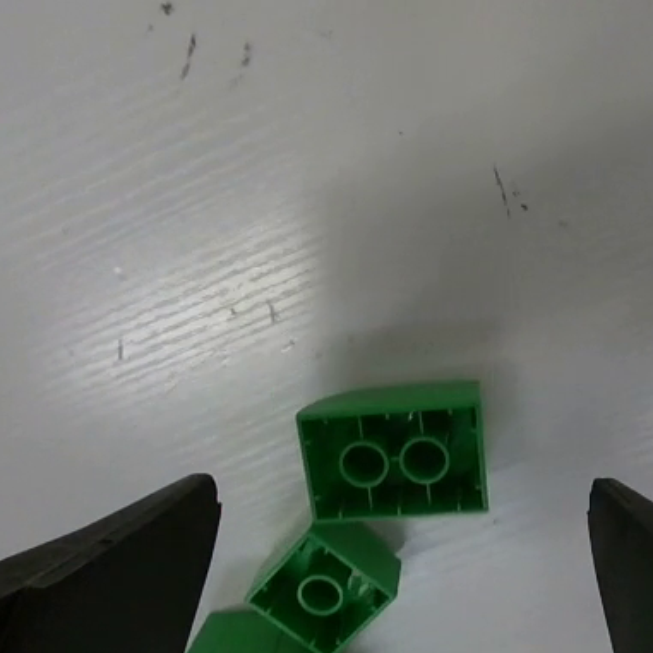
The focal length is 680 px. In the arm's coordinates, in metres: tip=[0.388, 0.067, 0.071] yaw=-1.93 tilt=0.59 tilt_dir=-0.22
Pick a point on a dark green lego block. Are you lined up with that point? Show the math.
Dark green lego block: pixel (389, 453)
Going straight down, the gripper lands at: (414, 450)
Offset right in the image ≈ -0.007 m
Offset up in the image ≈ -0.002 m
Image right, in the arm's axes = (cos(yaw), sin(yaw)) = (cos(-1.93), sin(-1.93)) = (-0.352, -0.936)
Image up, in the arm's axes = (-sin(yaw), cos(yaw)) = (0.936, -0.352)
Move = offset right × image right + offset up × image up = -0.007 × (-0.352, -0.936) + (-0.002) × (0.936, -0.352) = (0.001, 0.007) m
Target = tip + move = (0.388, 0.067) + (0.001, 0.007) = (0.389, 0.074) m
Length of the move = √(0.001² + 0.007²) = 0.007 m
Lined up (within 0.02 m)? 0.007 < 0.02, so yes
